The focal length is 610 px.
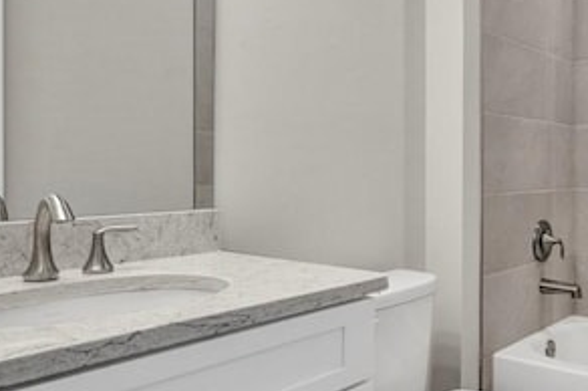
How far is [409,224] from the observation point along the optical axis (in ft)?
6.88

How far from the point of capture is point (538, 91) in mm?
2320

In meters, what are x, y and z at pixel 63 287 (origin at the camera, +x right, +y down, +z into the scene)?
(-0.40, 0.17, 1.25)

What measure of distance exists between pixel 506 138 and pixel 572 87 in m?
0.66

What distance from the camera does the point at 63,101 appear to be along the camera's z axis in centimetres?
142

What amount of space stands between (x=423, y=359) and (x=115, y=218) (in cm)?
92

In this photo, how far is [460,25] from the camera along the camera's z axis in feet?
6.44

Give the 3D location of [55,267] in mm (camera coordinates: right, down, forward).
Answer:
(-435, 133, 1298)

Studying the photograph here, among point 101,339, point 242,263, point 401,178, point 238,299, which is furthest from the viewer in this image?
point 401,178

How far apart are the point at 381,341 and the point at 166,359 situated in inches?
33.6

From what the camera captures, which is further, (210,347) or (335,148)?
(335,148)

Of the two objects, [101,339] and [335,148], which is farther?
[335,148]

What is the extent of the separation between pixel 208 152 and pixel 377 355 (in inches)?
27.2

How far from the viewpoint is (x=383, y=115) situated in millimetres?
2000

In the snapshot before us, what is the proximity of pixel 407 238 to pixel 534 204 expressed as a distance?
61cm

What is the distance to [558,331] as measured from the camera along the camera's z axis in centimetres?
235

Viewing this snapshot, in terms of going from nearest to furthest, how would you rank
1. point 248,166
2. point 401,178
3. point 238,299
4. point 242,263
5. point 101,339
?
1. point 101,339
2. point 238,299
3. point 242,263
4. point 248,166
5. point 401,178

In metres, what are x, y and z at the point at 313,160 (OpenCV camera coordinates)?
(0.07, -0.10, 1.83)

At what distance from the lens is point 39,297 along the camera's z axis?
123cm

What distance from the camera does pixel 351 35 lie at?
192 cm

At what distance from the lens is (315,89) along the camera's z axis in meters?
1.83

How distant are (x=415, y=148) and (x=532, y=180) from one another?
573 millimetres

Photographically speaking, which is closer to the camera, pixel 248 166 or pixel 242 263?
pixel 242 263
